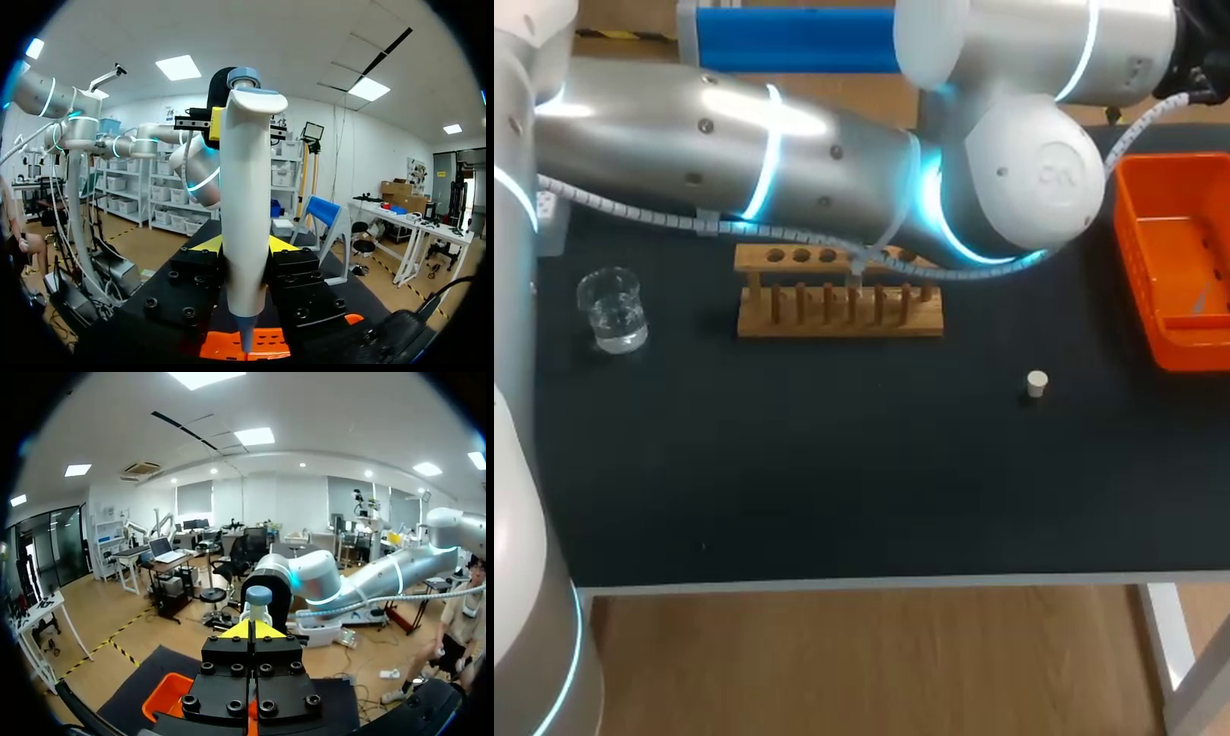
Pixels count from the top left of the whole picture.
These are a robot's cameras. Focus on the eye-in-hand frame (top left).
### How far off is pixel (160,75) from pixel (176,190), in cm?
199.7 cm

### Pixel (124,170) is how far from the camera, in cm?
238.5 cm

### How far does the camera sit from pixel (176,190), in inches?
89.5 in

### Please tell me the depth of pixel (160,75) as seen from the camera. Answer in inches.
80.2 in

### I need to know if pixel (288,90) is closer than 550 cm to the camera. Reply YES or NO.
YES

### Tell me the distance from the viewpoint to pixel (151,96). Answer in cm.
275.1 cm

